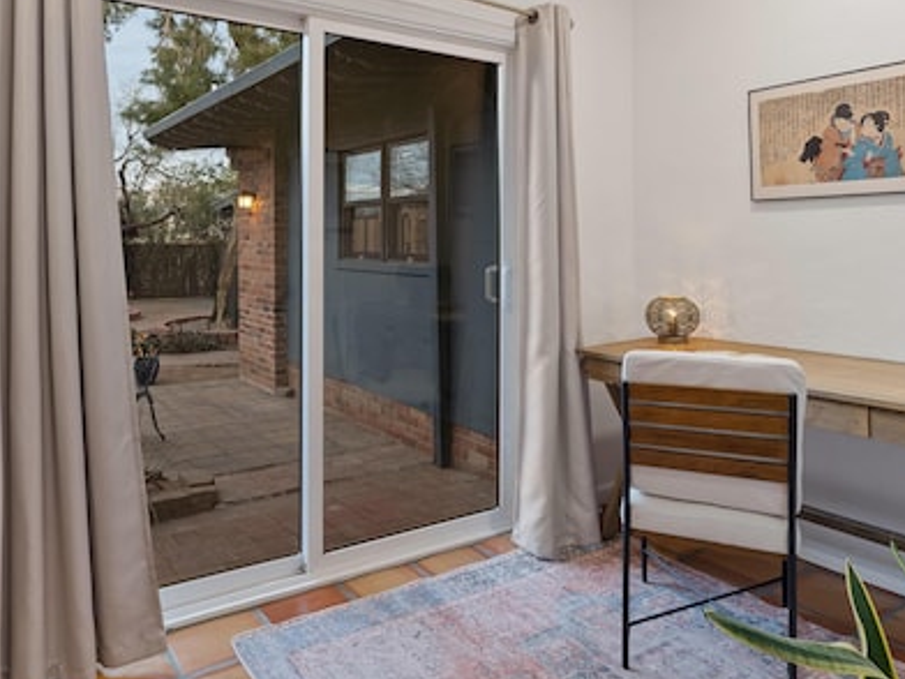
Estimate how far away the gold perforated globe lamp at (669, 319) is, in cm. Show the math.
Opposite edges: (644, 319), (700, 319)
Actual size ≈ 24.2 cm
Size in the image = 700 − 644 = 56 px
Focal length ≈ 710 px
Depth = focal length × actual size / size in the image = 710 × 24.2 / 56 = 306.8 cm
